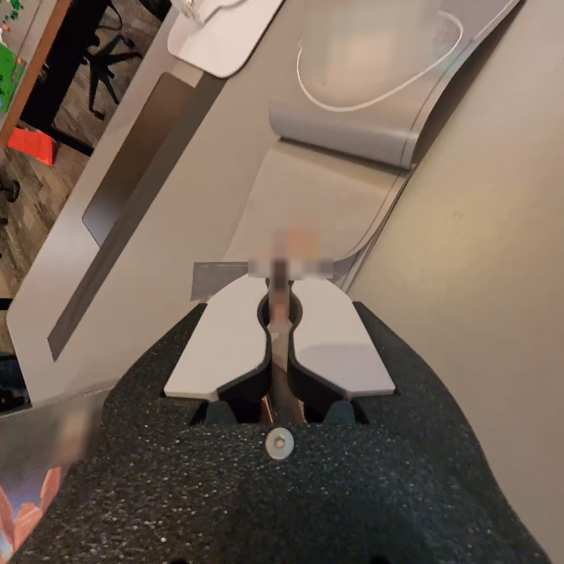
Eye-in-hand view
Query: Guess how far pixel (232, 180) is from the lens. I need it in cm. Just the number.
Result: 25.7
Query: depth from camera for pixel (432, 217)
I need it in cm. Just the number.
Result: 17.3
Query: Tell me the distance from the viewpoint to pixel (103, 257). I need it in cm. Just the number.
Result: 34.0
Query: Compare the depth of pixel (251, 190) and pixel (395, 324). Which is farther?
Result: pixel (251, 190)
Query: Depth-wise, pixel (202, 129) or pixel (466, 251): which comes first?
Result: pixel (466, 251)
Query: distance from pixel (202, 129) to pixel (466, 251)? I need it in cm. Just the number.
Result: 30.3
